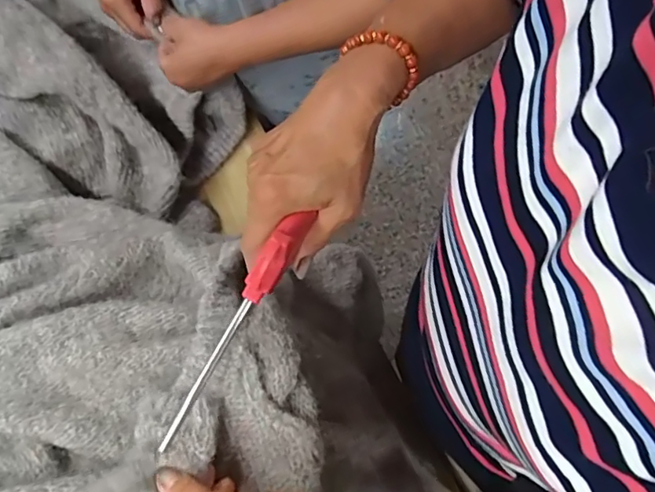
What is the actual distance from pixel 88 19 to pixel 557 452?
0.76 meters

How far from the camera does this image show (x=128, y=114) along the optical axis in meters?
0.64

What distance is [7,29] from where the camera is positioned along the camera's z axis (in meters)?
0.61

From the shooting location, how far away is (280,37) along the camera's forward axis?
56.3cm

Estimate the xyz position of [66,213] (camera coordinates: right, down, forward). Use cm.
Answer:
(-28.2, -3.5, 58.2)

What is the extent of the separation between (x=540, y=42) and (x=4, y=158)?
0.59 meters

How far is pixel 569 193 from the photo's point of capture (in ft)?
0.78

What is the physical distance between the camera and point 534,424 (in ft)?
0.87

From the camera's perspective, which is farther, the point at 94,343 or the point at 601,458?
the point at 94,343

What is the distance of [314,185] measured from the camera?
0.34m

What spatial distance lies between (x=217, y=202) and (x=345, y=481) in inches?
15.84

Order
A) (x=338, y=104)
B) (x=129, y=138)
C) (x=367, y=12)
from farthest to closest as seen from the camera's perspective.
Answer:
(x=129, y=138) > (x=367, y=12) > (x=338, y=104)

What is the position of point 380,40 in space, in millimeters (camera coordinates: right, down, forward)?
(35, -134, 351)

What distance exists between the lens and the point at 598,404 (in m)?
0.22

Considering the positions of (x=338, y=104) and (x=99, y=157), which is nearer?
(x=338, y=104)

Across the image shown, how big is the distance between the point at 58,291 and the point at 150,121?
11.74 inches

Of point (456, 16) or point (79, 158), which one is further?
point (79, 158)

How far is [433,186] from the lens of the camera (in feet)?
5.01

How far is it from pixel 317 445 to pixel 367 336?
0.21m

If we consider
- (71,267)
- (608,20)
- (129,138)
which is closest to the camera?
(608,20)

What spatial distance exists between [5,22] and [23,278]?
1.155 ft

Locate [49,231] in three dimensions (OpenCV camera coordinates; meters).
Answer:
(-0.299, -0.016, 0.578)

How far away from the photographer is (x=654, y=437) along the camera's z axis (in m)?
0.20
